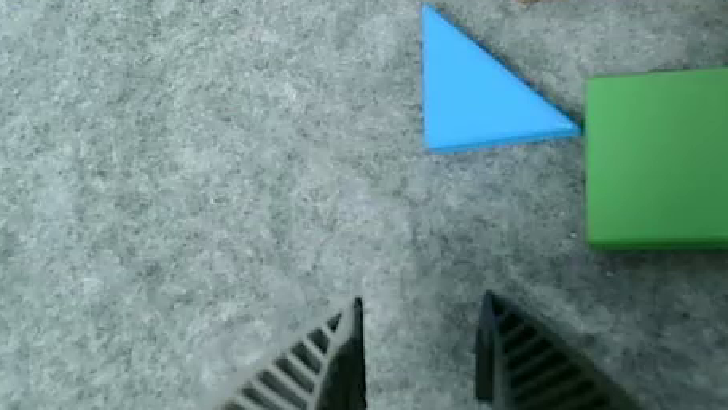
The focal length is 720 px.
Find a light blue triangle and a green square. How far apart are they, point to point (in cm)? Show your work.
Light blue triangle: pixel (478, 106), depth ≈ 14.4 cm
Green square: pixel (681, 141), depth ≈ 12.9 cm
Gap in the image plane ≈ 3.6 cm
Depth gap = 14.4 - 12.9 = 1.5 cm
Straight-line distance = √(gap in the image plane² + depth gap²) = √(3.6² + 1.5²) = 3.9 cm
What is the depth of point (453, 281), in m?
0.140
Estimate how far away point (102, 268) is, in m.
0.161
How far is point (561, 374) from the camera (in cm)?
10.5
